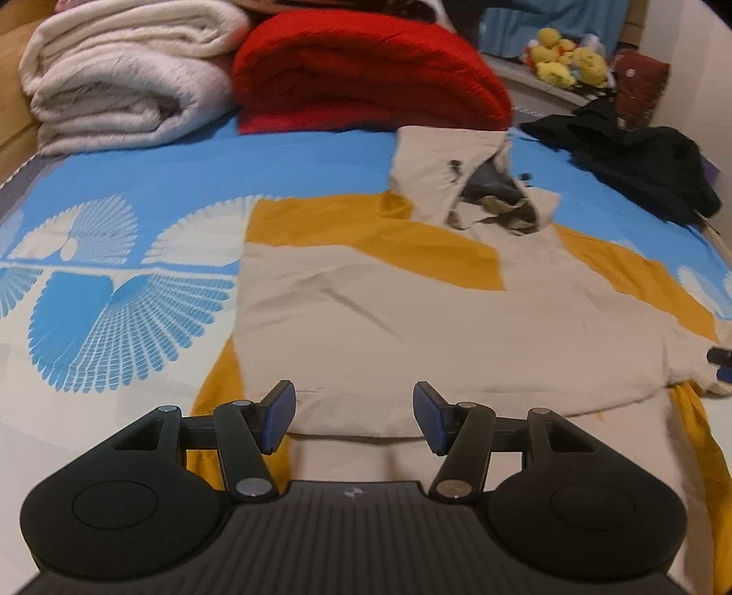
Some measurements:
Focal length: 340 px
**Question:** depth from camera for the surface at column 325, row 356
**Answer:** 26.4cm

**Question:** How far back from the lens is the surface at column 384, row 355?
**Answer:** 27.2cm

**Question:** I want to know how far the surface at column 568, row 238 is from the camera.
**Answer:** 43.0cm

